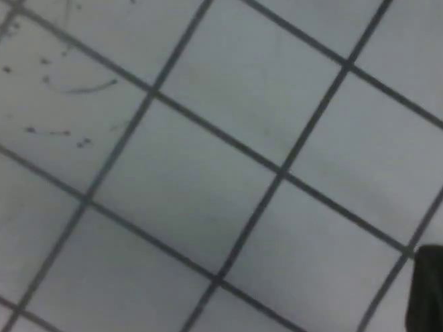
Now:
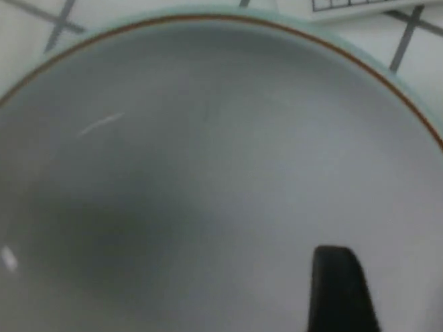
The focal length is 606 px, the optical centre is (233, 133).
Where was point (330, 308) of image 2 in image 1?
on the gripper
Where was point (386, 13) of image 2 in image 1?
out of view
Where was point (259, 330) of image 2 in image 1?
out of view
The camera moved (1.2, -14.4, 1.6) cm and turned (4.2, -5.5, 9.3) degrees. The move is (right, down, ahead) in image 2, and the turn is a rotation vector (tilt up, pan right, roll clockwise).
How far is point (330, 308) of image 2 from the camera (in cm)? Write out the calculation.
Same point in image 1: it moves with the camera, so can't triangulate
Depth by eye ~ 9.0 cm
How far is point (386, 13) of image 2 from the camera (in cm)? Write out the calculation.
Same point in image 1: out of view, so can't triangulate
Depth by eye ~ 17.8 cm
